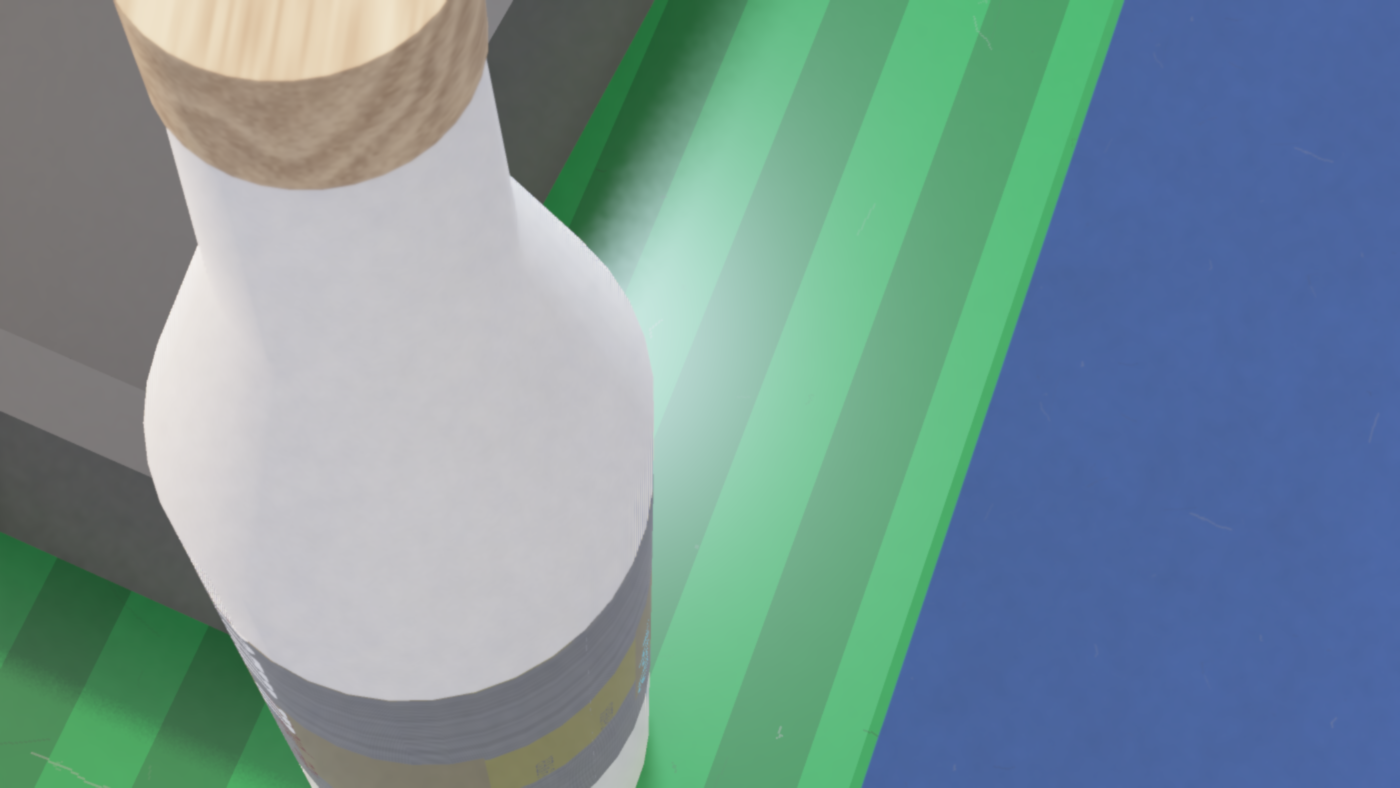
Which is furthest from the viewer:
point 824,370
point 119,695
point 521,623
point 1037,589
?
point 1037,589

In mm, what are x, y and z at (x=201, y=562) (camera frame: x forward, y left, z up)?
(252, 57, -19)

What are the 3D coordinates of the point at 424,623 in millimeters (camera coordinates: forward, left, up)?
(247, 31, -26)

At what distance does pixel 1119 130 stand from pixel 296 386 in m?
1.228

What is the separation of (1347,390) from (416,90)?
4.001 ft

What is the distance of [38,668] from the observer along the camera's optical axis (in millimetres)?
389

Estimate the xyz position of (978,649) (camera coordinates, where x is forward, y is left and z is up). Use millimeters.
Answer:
(1254, -158, -145)

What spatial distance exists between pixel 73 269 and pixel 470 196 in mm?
237

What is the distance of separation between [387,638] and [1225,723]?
3.466ft

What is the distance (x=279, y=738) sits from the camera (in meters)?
0.385

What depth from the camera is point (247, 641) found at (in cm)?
27.2

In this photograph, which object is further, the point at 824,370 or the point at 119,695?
the point at 824,370

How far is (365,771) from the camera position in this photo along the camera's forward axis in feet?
1.004

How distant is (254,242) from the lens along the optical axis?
0.197 m

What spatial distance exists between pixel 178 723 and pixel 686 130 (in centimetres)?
15.0

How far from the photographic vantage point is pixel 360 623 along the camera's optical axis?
0.247 m

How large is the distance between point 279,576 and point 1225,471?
3.667 feet

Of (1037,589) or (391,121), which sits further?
(1037,589)

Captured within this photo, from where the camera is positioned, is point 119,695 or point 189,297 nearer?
point 189,297

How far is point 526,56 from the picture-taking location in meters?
0.380

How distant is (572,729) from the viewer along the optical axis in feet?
1.006

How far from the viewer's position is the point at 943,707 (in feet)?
4.066

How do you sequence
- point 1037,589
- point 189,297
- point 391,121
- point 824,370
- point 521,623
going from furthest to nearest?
point 1037,589, point 824,370, point 521,623, point 189,297, point 391,121
